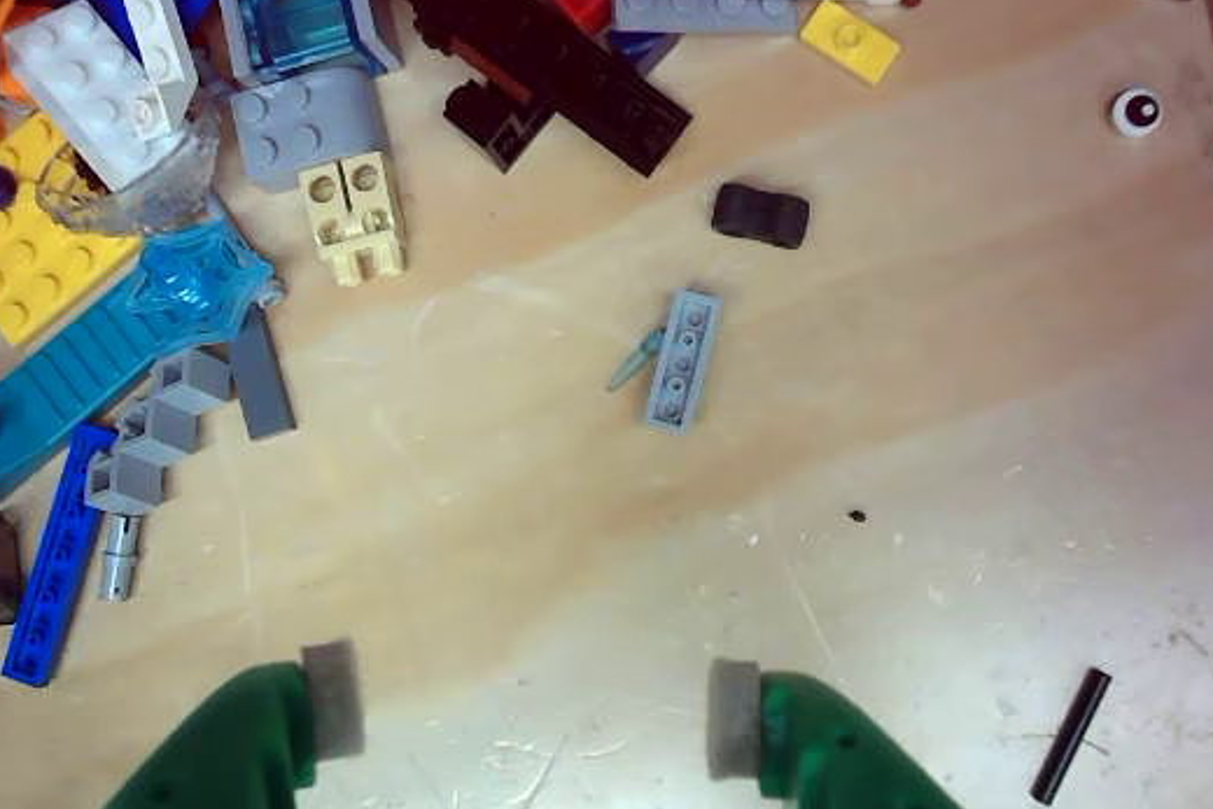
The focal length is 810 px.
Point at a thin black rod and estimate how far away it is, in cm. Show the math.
Pixel: (1074, 737)
Edges: (1038, 798), (1102, 671)
Apparent size = √((1102 − 1038)² + (798 − 671)²) = 142 px
Actual size ≈ 3.1 cm
Distance = focal length × actual size ÷ apparent size = 810 × 3.1 ÷ 142 = 17.7 cm
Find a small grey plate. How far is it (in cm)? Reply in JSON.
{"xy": [682, 360], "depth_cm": 18.4}
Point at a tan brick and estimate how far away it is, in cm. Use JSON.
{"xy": [353, 217], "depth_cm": 18.2}
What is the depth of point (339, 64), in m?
0.181
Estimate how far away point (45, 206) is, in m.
0.177
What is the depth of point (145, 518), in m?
0.197
